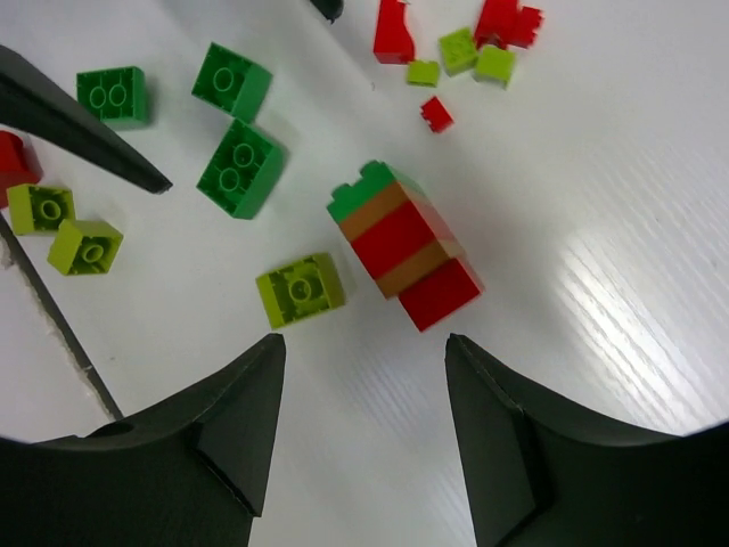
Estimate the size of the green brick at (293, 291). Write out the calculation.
Physical size ~ 4.4 cm
Edge pixels: (263, 302), (338, 276)
Size in the image = sqrt((338 - 263)**2 + (302 - 276)**2) = 79 px
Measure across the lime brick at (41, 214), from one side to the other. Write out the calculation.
Physical size ~ 3.0 cm
Edge pixels: (40, 187), (43, 231)
Size in the image = sqrt((43 - 40)**2 + (231 - 187)**2) = 44 px
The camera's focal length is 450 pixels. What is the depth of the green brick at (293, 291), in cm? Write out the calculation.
Depth = focal length * physical size / size in the image = 450 * 4.4 / 79 = 25.1 cm
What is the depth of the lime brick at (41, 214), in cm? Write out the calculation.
Depth = focal length * physical size / size in the image = 450 * 3.0 / 44 = 30.7 cm
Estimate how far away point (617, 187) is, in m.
0.211
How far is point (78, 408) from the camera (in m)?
0.318
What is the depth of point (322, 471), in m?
0.267
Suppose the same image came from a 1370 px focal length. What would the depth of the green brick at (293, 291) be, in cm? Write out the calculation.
Depth = focal length * physical size / size in the image = 1370 * 4.4 / 79 = 76.3 cm
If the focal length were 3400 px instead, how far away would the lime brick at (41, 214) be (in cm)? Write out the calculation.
Depth = focal length * physical size / size in the image = 3400 * 3.0 / 44 = 231.8 cm
